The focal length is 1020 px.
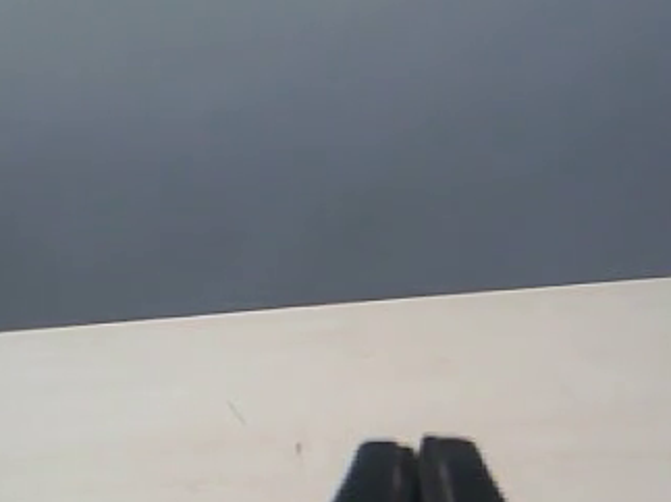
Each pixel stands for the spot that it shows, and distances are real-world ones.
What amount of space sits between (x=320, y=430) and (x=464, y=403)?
0.264 feet

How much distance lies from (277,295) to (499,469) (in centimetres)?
48.7

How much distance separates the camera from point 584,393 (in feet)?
1.829

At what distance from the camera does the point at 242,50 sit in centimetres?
88.2

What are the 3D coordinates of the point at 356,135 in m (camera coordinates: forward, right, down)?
(0.911, 0.019, -0.103)

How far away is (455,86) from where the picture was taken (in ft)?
2.945

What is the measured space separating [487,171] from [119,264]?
345mm

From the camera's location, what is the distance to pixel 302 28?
87.7 centimetres

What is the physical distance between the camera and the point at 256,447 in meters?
0.553

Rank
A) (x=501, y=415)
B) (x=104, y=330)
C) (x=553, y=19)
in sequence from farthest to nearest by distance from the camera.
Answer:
1. (x=553, y=19)
2. (x=104, y=330)
3. (x=501, y=415)

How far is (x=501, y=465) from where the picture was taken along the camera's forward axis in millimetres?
506

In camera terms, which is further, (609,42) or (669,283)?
(609,42)

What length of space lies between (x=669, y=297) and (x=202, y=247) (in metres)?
0.451

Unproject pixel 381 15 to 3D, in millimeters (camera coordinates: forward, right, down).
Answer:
(875, 39, -202)

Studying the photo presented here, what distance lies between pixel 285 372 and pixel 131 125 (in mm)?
362

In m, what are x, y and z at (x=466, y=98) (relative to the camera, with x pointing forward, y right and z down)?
(0.902, 0.116, -0.136)

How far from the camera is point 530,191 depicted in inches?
36.80

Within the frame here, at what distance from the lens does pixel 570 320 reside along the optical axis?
63.7 centimetres

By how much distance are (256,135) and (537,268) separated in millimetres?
293

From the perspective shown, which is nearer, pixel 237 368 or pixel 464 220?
pixel 237 368

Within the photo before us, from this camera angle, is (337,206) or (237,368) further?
(337,206)

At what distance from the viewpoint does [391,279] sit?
37.97 inches

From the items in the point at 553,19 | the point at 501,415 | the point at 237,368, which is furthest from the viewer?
the point at 553,19
